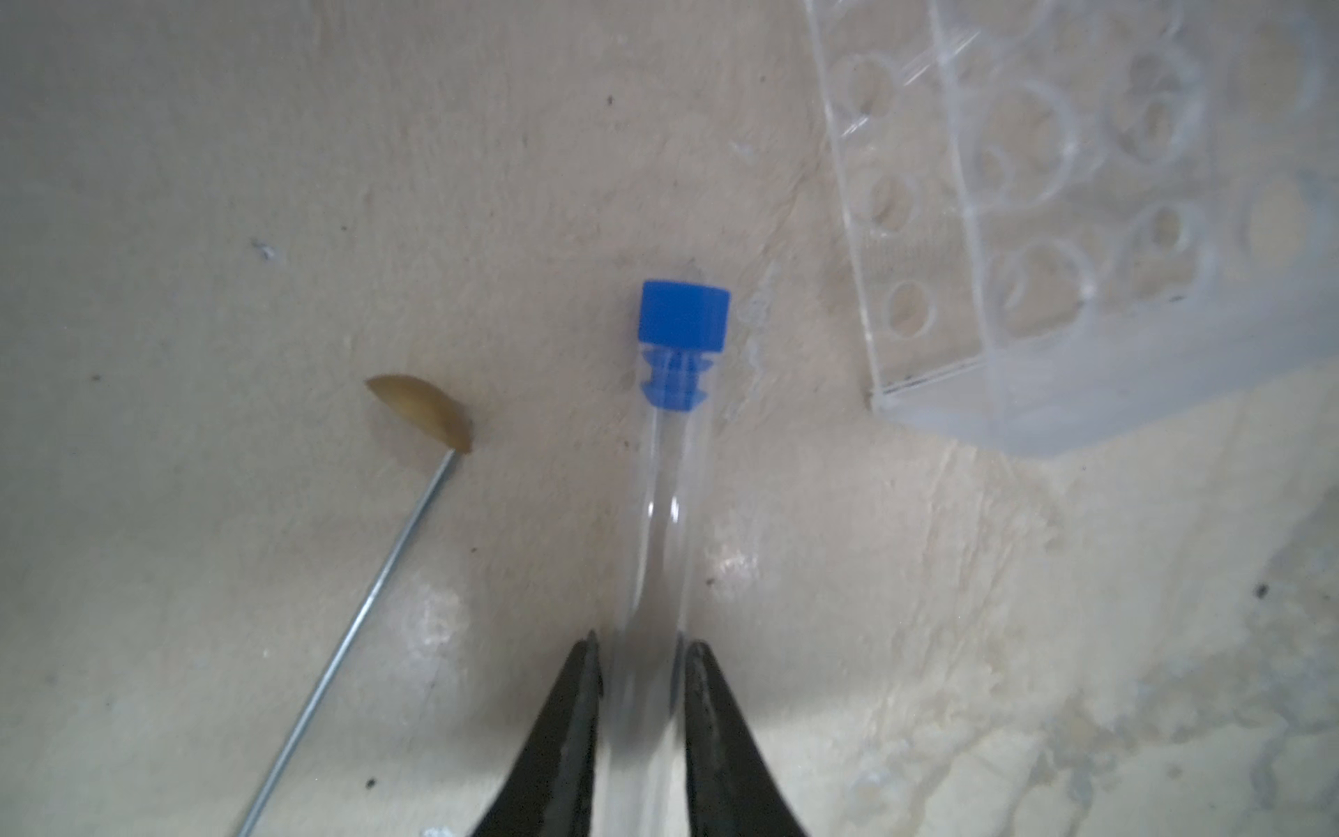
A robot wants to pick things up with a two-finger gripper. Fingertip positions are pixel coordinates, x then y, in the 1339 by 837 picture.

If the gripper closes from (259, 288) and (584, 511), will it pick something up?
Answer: Yes

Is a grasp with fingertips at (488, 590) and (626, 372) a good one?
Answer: No

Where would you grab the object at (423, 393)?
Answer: [[393, 469], [479, 331]]

